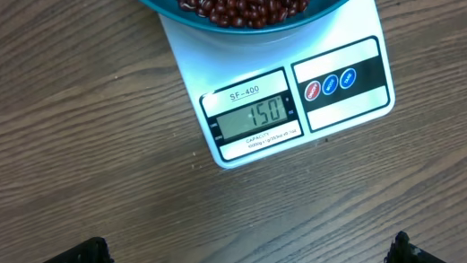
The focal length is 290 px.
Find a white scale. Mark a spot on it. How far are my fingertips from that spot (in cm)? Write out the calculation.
Where the fingertips would meet: pixel (251, 254), depth ≈ 9.5 cm
White scale: pixel (287, 86), depth ≈ 22.2 cm
Ahead = object depth - fingertip depth = 22.2 - 9.5 = 12.7 cm
Right of the fingertips ≈ 2.6 cm
Down from the fingertips ≈ -8.3 cm
Distance = sqrt(ahead^2 + right^2 + down^2) = sqrt(12.7^2 + 2.6^2 + (-8.3)^2) = 15.4 cm
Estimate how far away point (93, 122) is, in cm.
24.0
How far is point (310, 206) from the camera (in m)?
0.259
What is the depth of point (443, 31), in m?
0.239
